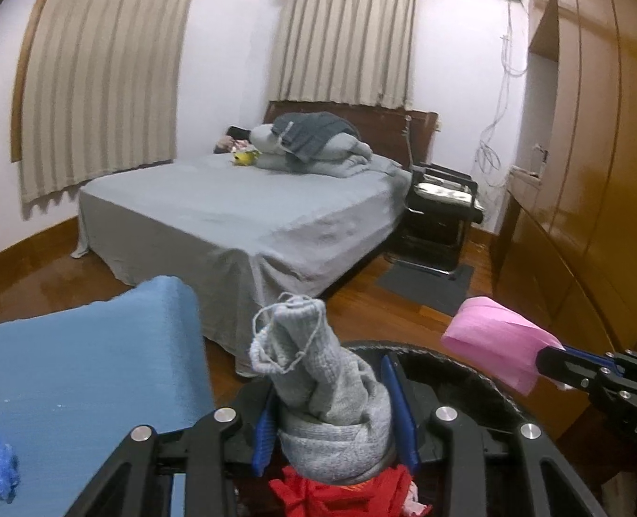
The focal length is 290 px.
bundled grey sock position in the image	320,388
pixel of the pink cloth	495,341
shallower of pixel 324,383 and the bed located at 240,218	pixel 324,383
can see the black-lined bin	true
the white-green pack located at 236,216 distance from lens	not found
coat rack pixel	no coat rack in view
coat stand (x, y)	not visible
